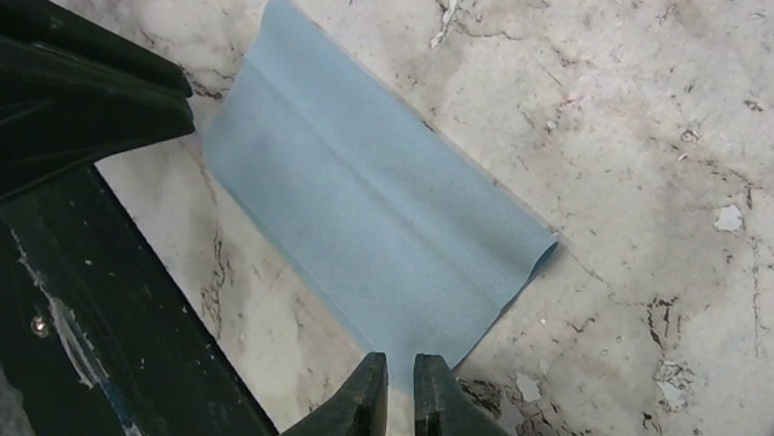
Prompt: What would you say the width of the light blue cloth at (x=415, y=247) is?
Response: 0.067 m

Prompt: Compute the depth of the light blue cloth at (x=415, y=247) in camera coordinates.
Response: 0.170 m

